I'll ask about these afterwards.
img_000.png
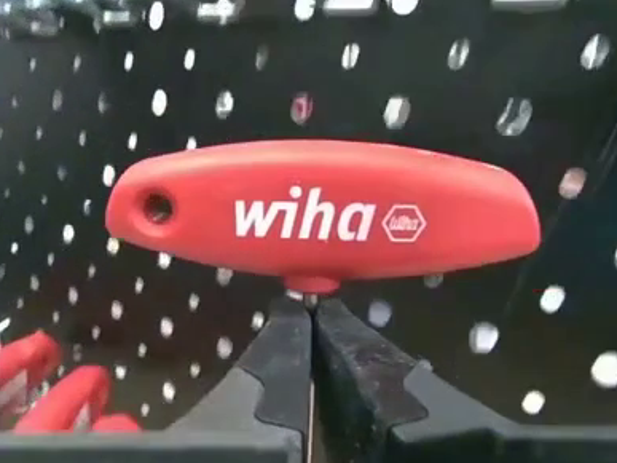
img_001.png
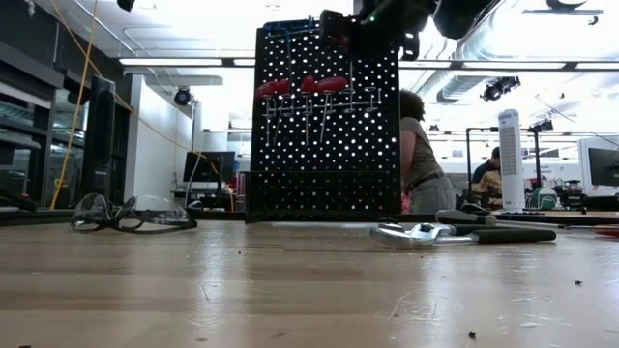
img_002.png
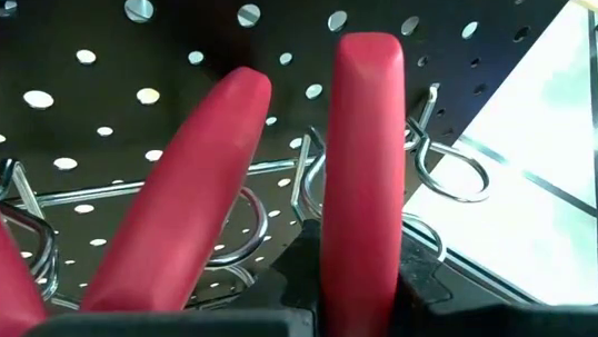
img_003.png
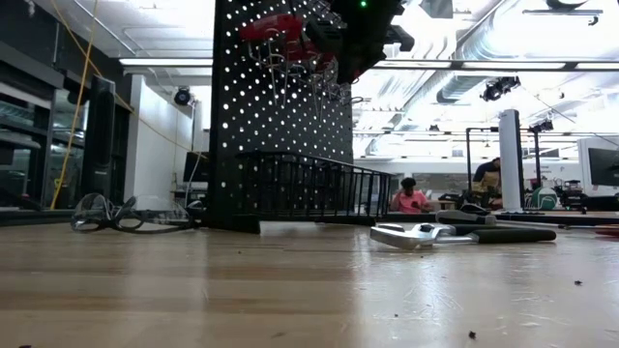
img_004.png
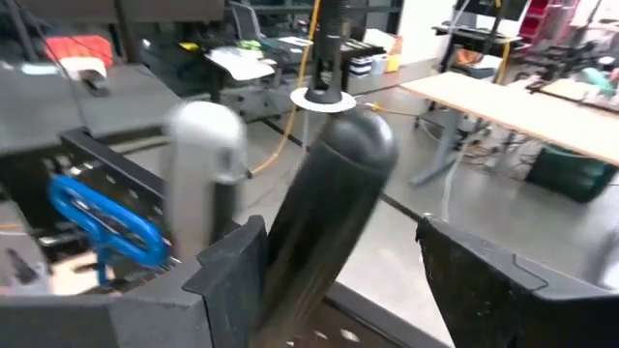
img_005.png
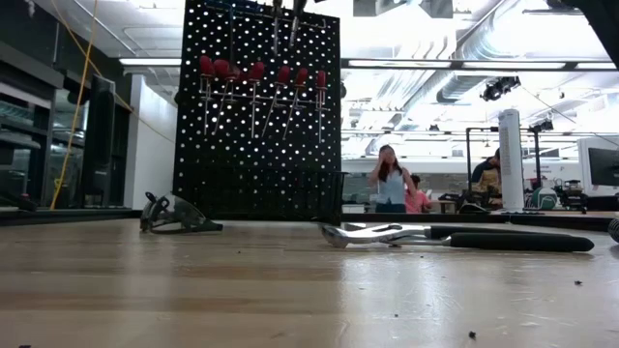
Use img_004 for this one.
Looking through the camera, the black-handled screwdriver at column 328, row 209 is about 85 mm away.
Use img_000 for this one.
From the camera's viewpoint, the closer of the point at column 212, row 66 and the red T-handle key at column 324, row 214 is the red T-handle key at column 324, row 214.
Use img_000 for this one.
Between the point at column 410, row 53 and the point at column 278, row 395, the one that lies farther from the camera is the point at column 410, row 53.
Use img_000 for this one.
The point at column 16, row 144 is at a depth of 165 mm.
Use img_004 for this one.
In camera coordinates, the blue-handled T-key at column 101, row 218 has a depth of 183 mm.
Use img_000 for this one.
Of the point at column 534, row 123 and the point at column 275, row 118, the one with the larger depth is the point at column 275, row 118.
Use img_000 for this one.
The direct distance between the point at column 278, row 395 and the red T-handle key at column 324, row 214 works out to 35 mm.
